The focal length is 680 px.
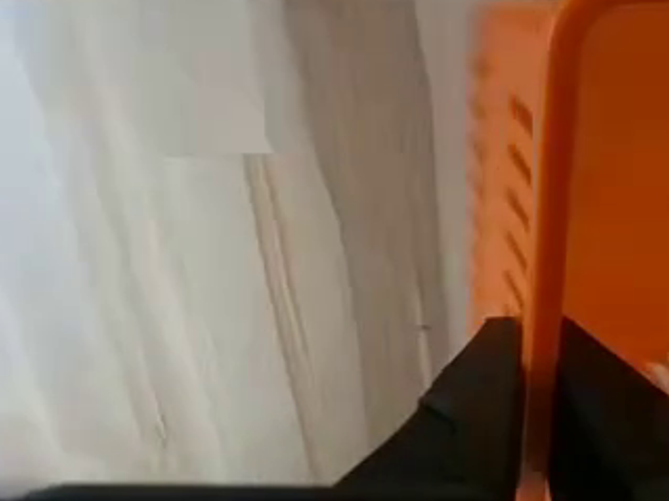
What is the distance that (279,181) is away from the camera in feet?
0.804

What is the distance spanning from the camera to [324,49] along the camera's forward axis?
8.69 inches

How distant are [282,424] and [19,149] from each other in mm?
146

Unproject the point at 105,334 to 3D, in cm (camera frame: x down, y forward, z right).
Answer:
(3.4, 30.4, -9.2)

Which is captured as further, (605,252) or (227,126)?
(227,126)

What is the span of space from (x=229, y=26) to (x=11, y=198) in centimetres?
12.2

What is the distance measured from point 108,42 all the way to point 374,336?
5.43 inches

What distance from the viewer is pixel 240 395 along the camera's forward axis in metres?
0.290

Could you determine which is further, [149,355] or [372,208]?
[149,355]

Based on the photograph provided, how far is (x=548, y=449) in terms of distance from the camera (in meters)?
0.081

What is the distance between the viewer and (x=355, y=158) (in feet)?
0.756

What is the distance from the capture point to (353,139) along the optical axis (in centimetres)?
22.8

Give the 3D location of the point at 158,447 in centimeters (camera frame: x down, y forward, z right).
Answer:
(8.6, 31.8, -7.4)

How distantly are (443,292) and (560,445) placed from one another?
16.1 cm

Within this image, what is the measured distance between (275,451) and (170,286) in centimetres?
8.1

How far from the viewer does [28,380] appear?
332 mm

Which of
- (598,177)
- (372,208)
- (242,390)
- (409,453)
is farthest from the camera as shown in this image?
(242,390)

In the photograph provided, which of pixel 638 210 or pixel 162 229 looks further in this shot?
pixel 162 229

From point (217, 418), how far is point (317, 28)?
0.167 m

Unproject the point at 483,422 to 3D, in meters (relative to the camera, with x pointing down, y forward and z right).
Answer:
(0.018, 0.068, 0.015)

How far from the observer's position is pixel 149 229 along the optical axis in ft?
0.900

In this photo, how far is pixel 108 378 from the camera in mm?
313

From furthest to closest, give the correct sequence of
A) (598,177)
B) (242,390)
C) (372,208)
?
(242,390) > (372,208) > (598,177)
